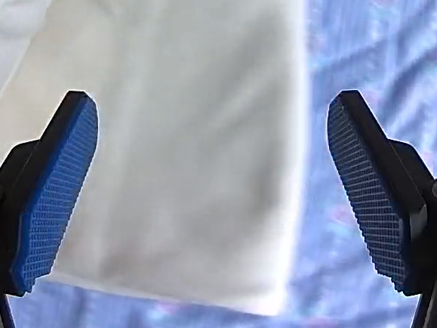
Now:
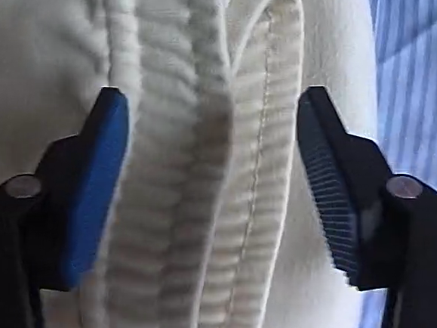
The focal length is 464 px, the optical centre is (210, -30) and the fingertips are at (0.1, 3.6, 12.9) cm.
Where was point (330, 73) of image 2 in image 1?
[280, 122]
